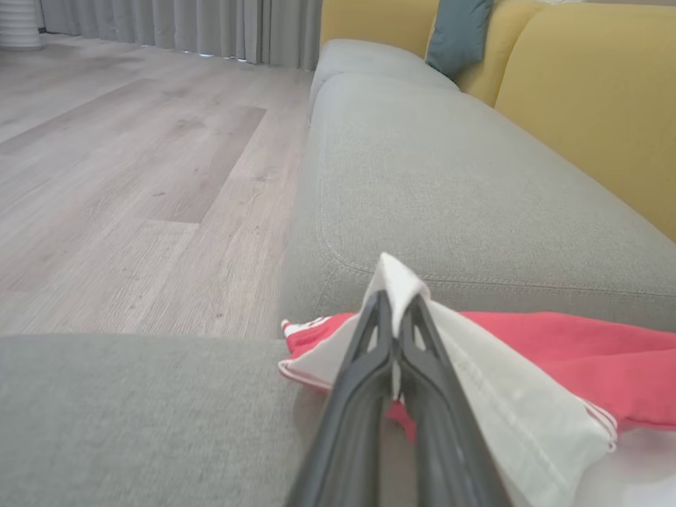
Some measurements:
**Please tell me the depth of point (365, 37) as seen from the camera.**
approx. 234.3 cm

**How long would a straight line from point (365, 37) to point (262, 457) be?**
approx. 259.0 cm

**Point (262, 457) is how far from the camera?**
approx. 17.9 cm

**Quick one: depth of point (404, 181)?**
approx. 50.6 cm

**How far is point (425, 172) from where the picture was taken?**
approx. 53.5 cm

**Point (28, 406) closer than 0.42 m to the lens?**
yes

